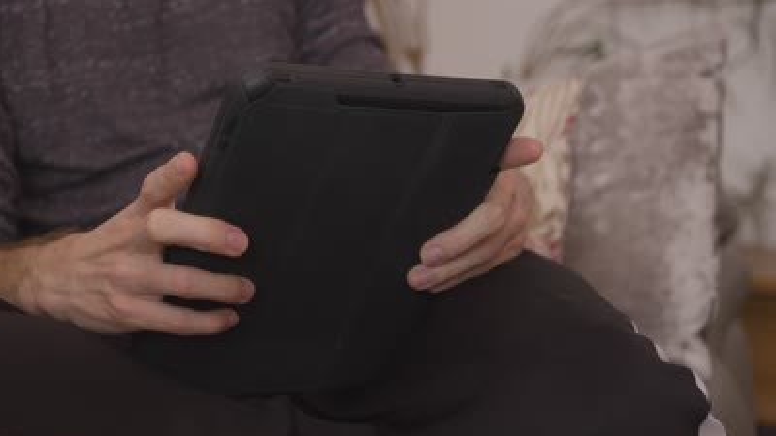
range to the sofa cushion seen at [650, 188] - 1.62m
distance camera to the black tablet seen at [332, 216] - 1.05m
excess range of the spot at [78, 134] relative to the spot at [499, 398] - 0.37m
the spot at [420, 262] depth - 1.12m
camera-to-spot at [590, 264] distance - 1.63m
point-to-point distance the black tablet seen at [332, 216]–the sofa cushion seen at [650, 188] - 0.65m
